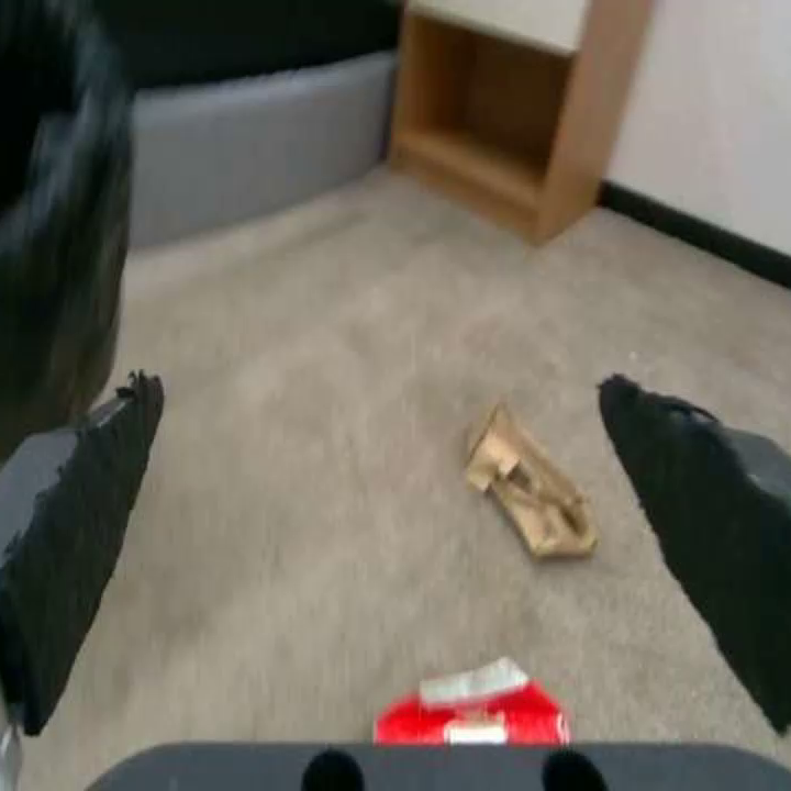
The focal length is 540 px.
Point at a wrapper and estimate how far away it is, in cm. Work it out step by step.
Location: (472, 714)
Opposite edges: (397, 701), (555, 701)
Span in pixels = 555 - 397 = 158 px
Physical span ≈ 12.3 cm
Distance = focal length · physical span / span in pixels = 540 · 12.3 / 158 = 42.0 cm
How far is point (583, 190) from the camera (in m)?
1.13
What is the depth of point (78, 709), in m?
0.41
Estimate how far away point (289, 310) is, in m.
0.79
